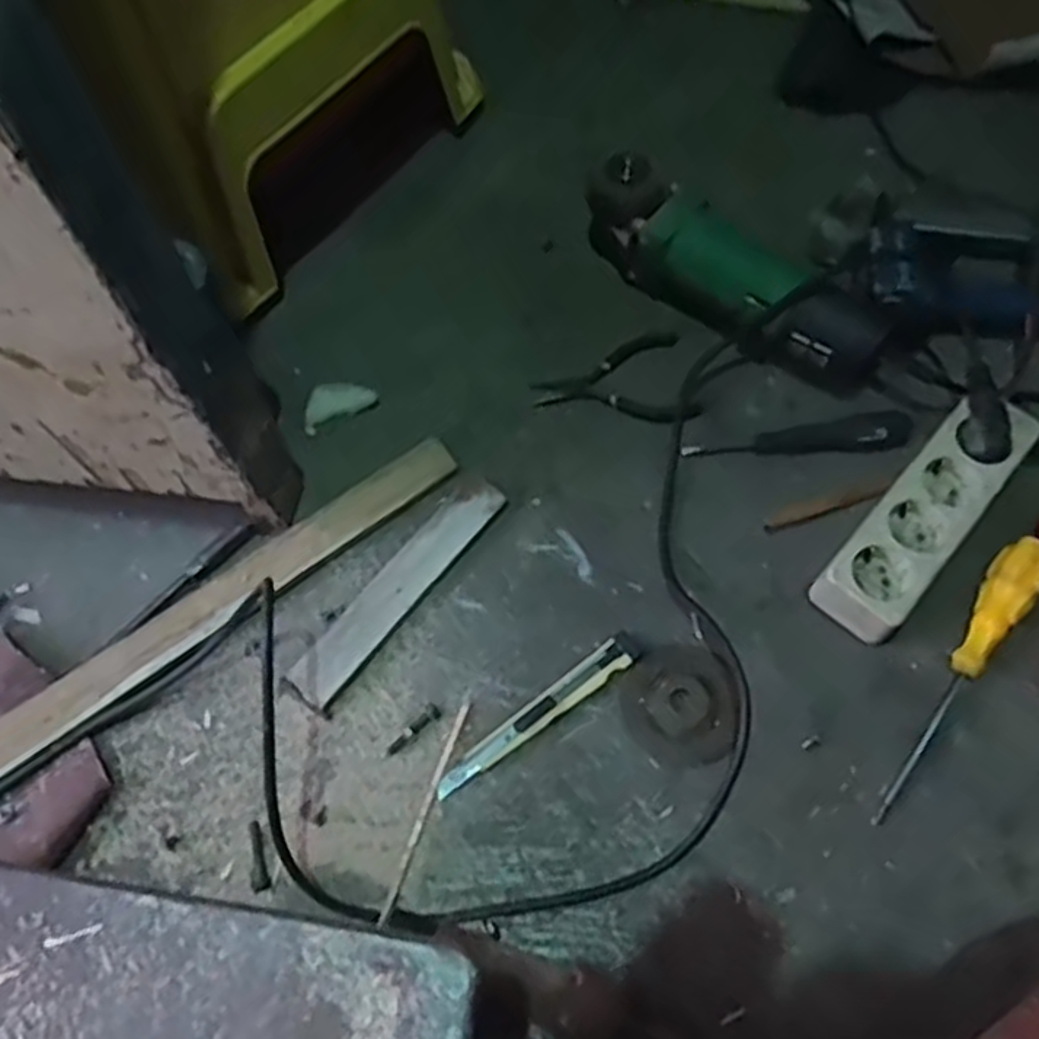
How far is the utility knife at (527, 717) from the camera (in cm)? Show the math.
Opposite edges: (437, 790), (634, 641)
Real span across the line of sight ≈ 15.7 cm
Apparent span = √((634 - 437)² + (790 - 641)²) = 247 px
Focal length ≈ 930 px
Distance from the camera = focal length · real span / apparent span = 930 · 15.7 / 247 = 59.1 cm
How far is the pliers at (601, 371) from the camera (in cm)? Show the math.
Opposite edges: (531, 388), (679, 338)
Real span across the line of sight ≈ 11.7 cm
Apparent span = √((679 - 531)² + (388 - 338)²) = 156 px
Distance from the camera = focal length · real span / apparent span = 930 · 11.7 / 156 = 69.8 cm
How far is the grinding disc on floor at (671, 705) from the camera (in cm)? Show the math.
Opposite edges: (678, 642), (678, 768)
Real span across the line of sight ≈ 8.0 cm
Apparent span = 768 - 642 = 126 px
Distance from the camera = focal length · real span / apparent span = 930 · 8.0 / 126 = 59.0 cm
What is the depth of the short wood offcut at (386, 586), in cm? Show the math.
Opposite edges: (489, 483), (301, 697)
Real span across the line of sight ≈ 19.3 cm
Apparent span = √((489 - 301)² + (697 - 483)²) = 285 px
Distance from the camera = focal length · real span / apparent span = 930 · 19.3 / 285 = 63.0 cm
